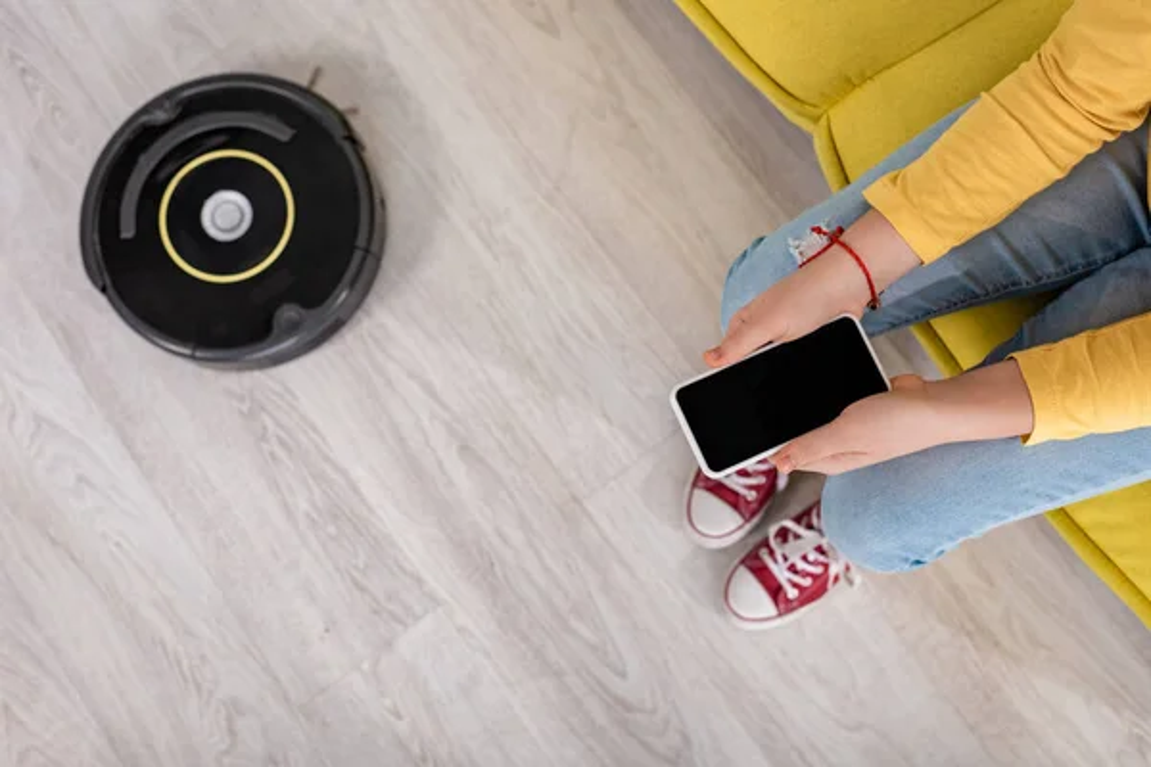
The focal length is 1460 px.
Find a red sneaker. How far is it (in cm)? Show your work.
Location: (785, 574)
Edges: (731, 616), (829, 543)
Size in pixels = √((829 - 731)² + (616 - 543)²) = 122 px
Physical size ≈ 12.8 cm
Depth = focal length × physical size / size in pixels = 1460 × 12.8 / 122 = 153.2 cm
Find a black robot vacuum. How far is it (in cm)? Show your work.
Location: (234, 221)
Edges: (81, 225), (380, 217)
Size in pixels = √((380 - 81)² + (225 - 217)²) = 299 px
Physical size ≈ 31.6 cm
Depth = focal length × physical size / size in pixels = 1460 × 31.6 / 299 = 154.3 cm
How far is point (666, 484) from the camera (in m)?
1.567
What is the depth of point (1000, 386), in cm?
116.8
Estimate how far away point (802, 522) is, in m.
1.552
